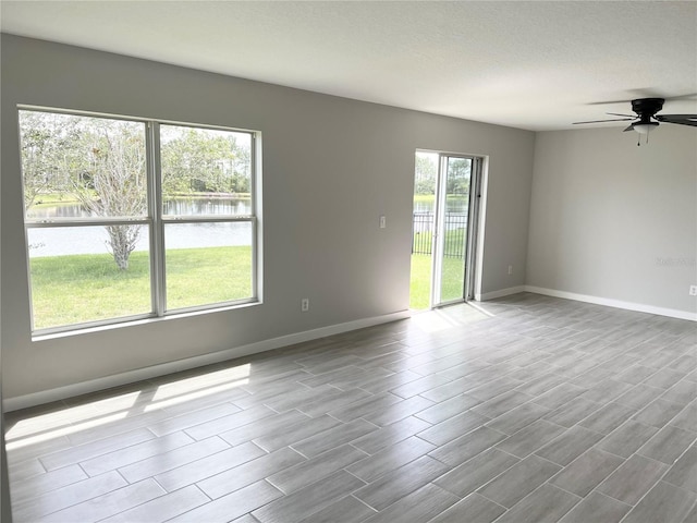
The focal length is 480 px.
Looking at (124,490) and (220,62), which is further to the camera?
(220,62)

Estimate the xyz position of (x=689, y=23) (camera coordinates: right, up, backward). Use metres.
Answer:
(1.78, 1.24, -2.53)

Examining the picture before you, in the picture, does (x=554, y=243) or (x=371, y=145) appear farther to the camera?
(x=554, y=243)

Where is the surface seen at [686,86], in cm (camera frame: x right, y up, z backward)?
(275, 142, -395)

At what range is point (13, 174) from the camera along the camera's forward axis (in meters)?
3.09

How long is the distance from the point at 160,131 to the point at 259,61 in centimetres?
96

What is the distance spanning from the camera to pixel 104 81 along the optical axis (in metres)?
3.39

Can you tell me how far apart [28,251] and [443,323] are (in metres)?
4.17

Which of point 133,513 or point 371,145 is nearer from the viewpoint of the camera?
point 133,513

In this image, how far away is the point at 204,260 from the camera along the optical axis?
13.7 feet

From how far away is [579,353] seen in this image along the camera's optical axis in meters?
4.73

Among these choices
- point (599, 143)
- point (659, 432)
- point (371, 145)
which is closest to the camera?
point (659, 432)

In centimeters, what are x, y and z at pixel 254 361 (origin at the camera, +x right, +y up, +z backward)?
(-83, -88, -428)

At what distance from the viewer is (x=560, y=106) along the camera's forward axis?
16.4ft

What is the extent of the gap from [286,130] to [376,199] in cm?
133

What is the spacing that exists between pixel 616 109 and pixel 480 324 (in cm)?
273

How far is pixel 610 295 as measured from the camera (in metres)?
6.73

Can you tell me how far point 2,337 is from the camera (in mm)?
3162

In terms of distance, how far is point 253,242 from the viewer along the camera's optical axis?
445 centimetres

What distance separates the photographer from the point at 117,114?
3.49m

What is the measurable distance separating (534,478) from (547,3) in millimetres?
2423

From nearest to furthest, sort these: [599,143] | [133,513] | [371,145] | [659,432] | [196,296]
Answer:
[133,513] < [659,432] < [196,296] < [371,145] < [599,143]

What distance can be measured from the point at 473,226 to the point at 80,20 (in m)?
5.29
